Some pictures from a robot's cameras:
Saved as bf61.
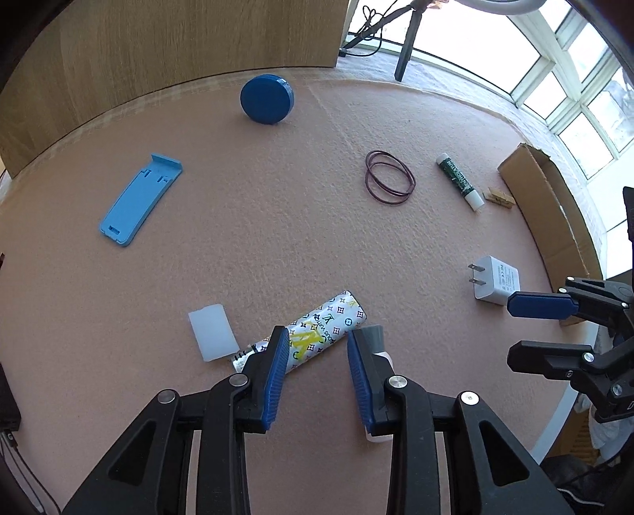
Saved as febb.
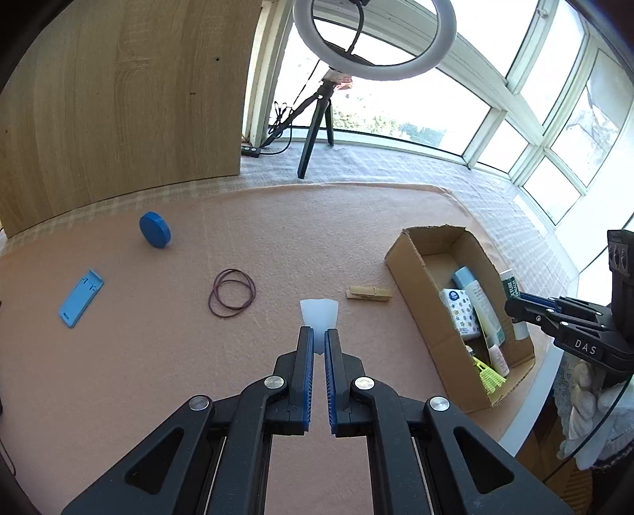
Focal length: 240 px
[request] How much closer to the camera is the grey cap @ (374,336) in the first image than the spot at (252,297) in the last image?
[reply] 0.125 meters
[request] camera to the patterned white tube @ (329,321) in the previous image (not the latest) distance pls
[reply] 0.137 meters
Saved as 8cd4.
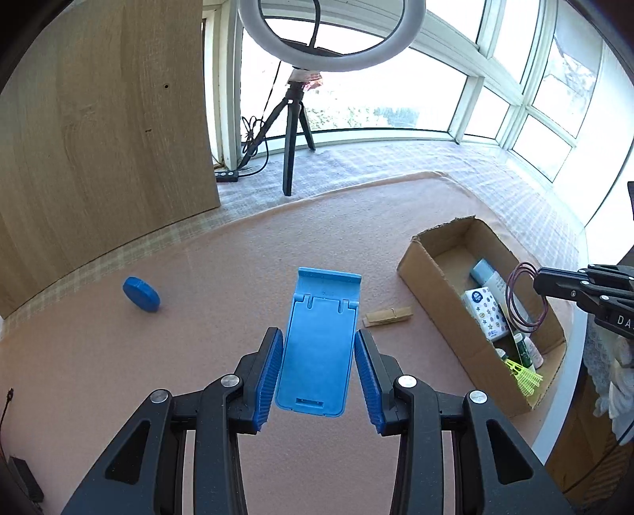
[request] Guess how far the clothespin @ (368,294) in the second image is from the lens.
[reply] 0.298 meters
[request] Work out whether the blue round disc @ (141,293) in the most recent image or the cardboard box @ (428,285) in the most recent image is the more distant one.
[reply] the cardboard box
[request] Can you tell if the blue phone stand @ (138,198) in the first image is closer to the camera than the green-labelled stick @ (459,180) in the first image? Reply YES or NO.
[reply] YES
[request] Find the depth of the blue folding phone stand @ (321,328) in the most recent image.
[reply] 0.123 meters
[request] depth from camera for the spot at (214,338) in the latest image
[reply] 0.234 meters
